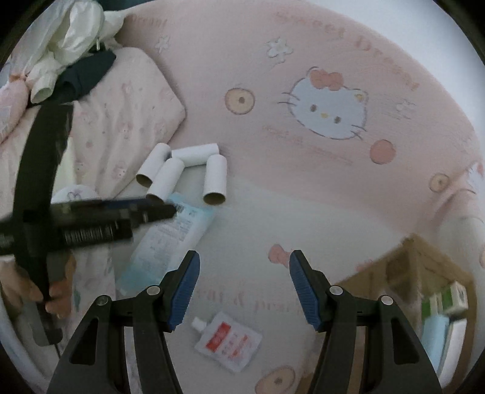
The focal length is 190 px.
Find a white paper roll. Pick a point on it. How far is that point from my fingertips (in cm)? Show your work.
Where the fingertips would meet: at (244, 253), depth ≈ 12.9 cm
White paper roll: at (216, 173), depth ≈ 34.9 cm
Forward = object depth - fingertip depth = 34.9 - 12.9 = 22.0 cm
Right of the fingertips ≈ -5.2 cm
Down from the fingertips ≈ -9.2 cm
Total distance = sqrt(forward^2 + right^2 + down^2) = sqrt(22.0^2 + (-5.2)^2 + (-9.2)^2) = 24.4 cm
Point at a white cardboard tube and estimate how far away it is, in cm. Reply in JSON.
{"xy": [147, 173], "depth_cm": 32.9}
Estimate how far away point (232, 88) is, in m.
0.367
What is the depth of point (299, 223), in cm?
36.9
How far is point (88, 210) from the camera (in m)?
0.102
